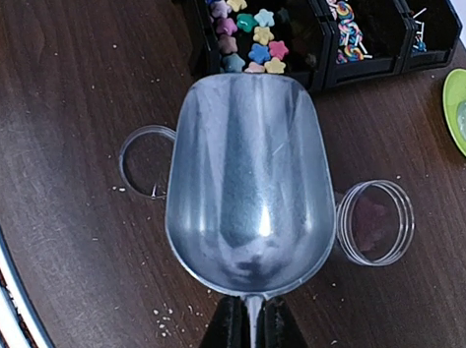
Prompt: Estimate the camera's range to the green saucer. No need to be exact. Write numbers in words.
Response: four hundred fifty-one millimetres

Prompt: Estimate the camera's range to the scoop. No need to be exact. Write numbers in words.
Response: one hundred twenty-four millimetres

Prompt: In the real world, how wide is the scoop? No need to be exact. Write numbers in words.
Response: fifty-nine millimetres

